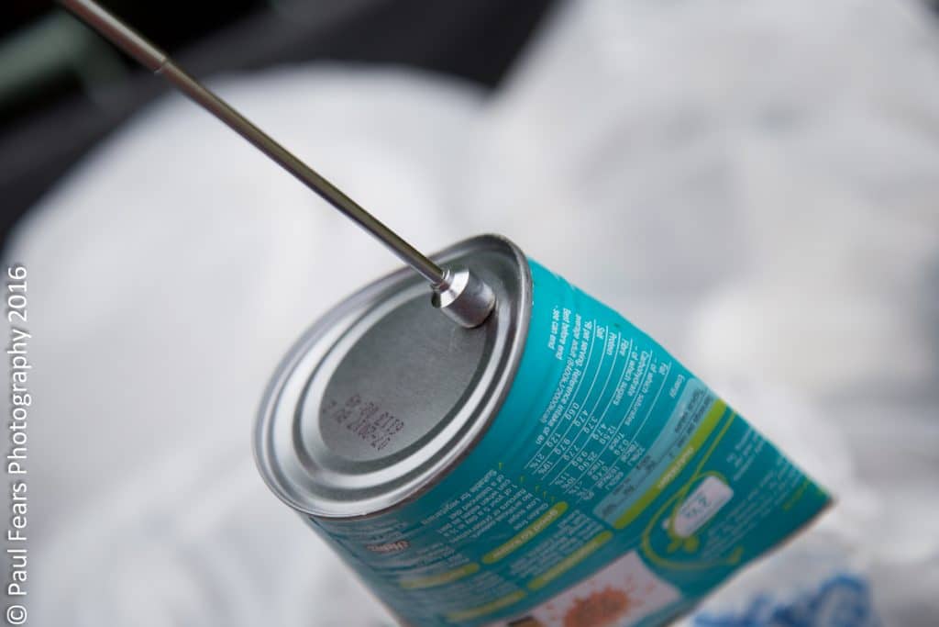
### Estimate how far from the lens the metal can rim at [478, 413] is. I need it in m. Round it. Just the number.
0.29

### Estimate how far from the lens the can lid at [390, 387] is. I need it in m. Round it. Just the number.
0.31

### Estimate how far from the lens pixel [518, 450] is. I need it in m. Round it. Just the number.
0.29

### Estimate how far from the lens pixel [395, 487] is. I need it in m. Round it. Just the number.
0.29

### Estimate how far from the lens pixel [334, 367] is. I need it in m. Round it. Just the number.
0.33

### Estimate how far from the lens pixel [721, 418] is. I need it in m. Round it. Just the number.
0.33

